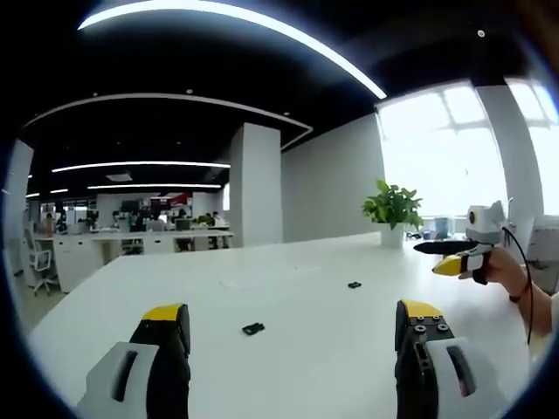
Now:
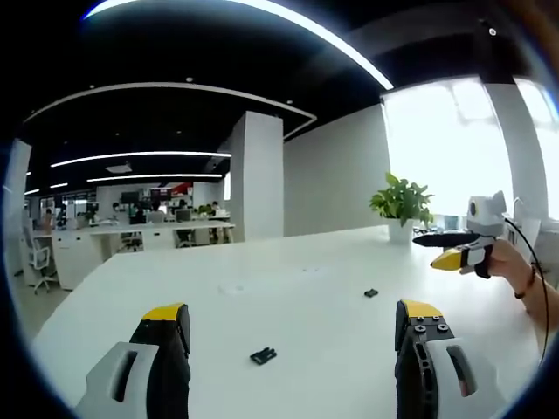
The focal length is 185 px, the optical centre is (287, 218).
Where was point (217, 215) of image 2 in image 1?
[216, 225]
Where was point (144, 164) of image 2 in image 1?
[144, 174]
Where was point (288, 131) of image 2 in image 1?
[285, 142]
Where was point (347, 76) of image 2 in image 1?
[341, 87]
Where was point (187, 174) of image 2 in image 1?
[186, 184]
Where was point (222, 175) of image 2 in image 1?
[221, 186]
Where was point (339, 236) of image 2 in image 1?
[333, 242]
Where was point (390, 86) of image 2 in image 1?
[384, 96]
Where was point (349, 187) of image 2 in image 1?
[345, 196]
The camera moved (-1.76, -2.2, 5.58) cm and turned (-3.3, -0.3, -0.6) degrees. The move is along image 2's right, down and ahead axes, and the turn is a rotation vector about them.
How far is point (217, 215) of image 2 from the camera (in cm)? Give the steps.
Match in image 1: (216, 225)
Lens distortion: small
Corrected for the turn = (216, 225) rotated by (3.3, 0.3, 0.6) degrees = (217, 214)
Disparity in y = 214 - 215 = -1 px, too small to triangulate
Depth ≈ 377.0 cm
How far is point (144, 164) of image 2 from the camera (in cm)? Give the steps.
Match in image 1: (144, 174)
Lens distortion: too large to triangulate
Depth ≈ 414.2 cm
